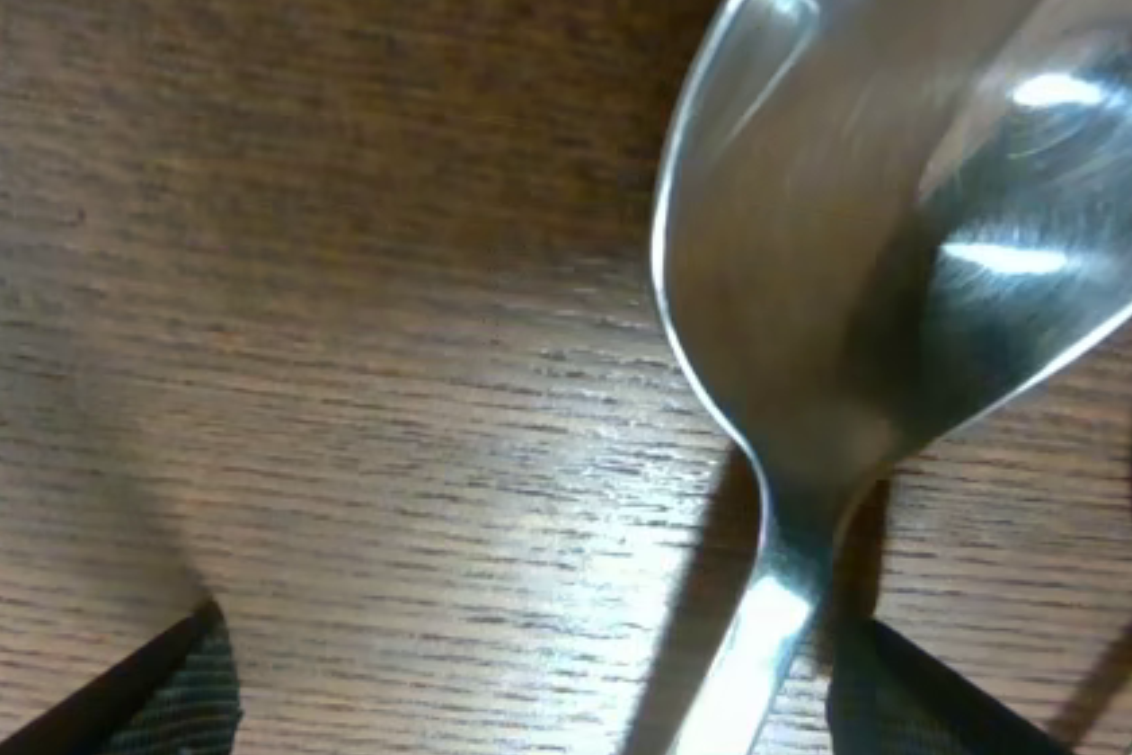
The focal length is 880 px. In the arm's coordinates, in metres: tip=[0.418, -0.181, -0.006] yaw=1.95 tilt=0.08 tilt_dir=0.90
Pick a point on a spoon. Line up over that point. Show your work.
Spoon: pixel (1044, 55)
Spot straight below the gripper: (520, 646)
Offset right in the image ≈ 0.037 m
Offset up in the image ≈ 0.064 m
Image right, in the arm's axes = (cos(yaw), sin(yaw)) = (cos(1.95), sin(1.95)) = (-0.370, 0.929)
Image up, in the arm's axes = (-sin(yaw), cos(yaw)) = (-0.929, -0.370)
Move = offset right · image right + offset up · image up = 0.037 · (-0.370, 0.929) + 0.064 · (-0.929, -0.370) = (-0.073, 0.011) m
New position = tip + move = (0.418, -0.181) + (-0.073, 0.011) = (0.345, -0.170) m
Distance to move = √((-0.073)² + 0.011²) = 0.074 m
Already lined up (within 0.02 m)? 0.074 ≥ 0.02, so no
